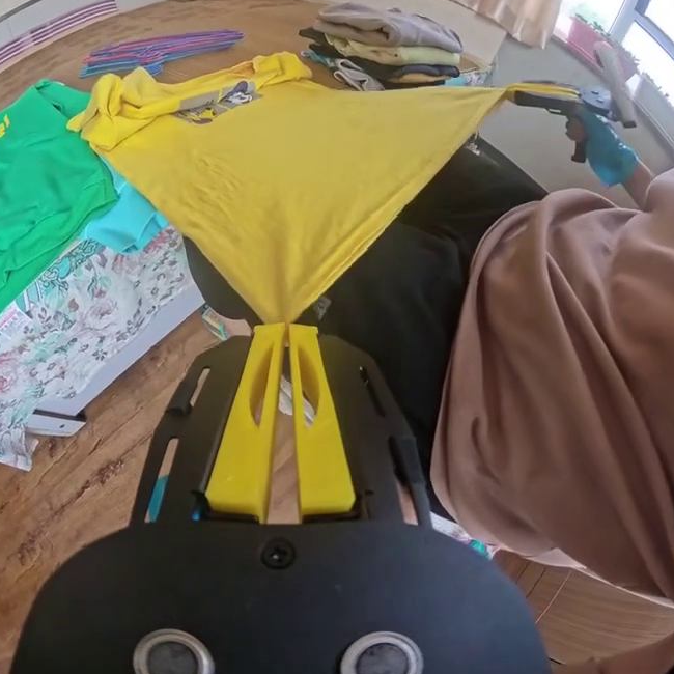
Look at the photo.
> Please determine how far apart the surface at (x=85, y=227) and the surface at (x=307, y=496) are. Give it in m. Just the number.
0.444
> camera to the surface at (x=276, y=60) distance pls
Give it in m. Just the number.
0.481
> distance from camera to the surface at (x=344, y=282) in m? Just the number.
0.266
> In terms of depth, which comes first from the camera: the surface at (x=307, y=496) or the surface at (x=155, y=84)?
surface at (x=307, y=496)
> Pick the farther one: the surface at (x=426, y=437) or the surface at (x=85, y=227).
surface at (x=85, y=227)
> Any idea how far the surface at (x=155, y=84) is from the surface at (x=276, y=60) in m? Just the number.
0.295
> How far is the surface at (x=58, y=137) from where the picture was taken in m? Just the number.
0.288
